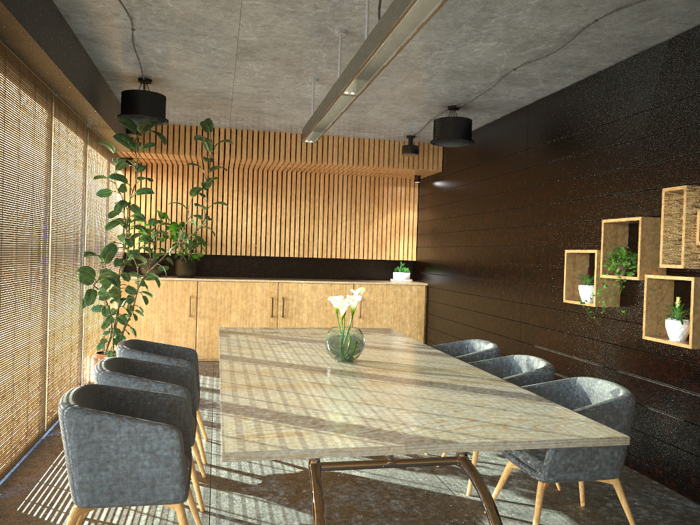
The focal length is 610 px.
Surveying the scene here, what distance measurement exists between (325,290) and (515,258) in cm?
353

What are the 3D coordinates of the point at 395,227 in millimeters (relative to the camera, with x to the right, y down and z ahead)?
(796, -604, 10609)

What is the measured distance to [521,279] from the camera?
6965 mm

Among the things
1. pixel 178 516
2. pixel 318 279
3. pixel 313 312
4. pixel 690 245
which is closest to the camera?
pixel 178 516

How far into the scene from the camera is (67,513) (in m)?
3.89

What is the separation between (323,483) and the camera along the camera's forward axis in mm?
4524

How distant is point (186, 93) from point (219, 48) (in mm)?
1711

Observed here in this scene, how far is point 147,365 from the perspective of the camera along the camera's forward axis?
4.44 meters

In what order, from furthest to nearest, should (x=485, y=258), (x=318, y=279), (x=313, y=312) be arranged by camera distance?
(x=318, y=279)
(x=313, y=312)
(x=485, y=258)

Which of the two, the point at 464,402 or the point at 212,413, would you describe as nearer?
the point at 464,402

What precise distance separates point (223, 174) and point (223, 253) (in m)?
1.33

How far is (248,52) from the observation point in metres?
5.44

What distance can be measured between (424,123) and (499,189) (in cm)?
138

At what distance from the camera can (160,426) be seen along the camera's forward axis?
3.01m

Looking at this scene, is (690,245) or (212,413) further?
(212,413)

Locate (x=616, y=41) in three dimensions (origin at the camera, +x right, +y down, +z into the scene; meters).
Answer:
(2.15, -1.78, 4.87)

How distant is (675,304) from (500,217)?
10.8 ft

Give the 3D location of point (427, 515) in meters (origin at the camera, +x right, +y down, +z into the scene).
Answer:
(0.51, 1.68, 4.02)

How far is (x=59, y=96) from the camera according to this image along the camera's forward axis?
18.0 feet

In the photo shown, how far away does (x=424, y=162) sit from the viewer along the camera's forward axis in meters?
9.47

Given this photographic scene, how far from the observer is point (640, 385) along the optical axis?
16.3 feet

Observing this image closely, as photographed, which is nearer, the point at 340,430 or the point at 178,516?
the point at 340,430

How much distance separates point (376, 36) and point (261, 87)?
3.42 meters
